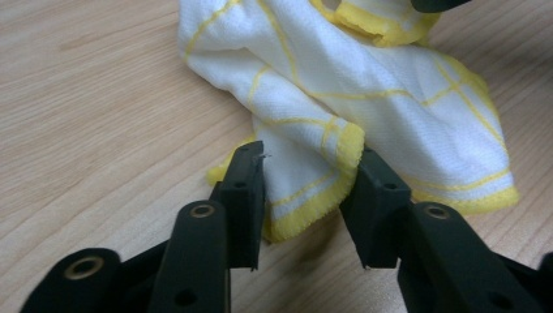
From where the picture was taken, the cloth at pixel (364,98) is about 9 centimeters away.
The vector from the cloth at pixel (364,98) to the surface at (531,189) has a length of 8 centimeters.
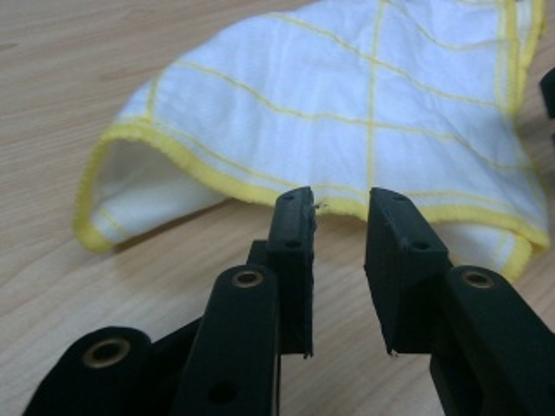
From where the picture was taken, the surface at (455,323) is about 6 centimeters away.
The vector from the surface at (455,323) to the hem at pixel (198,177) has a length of 10 centimeters.
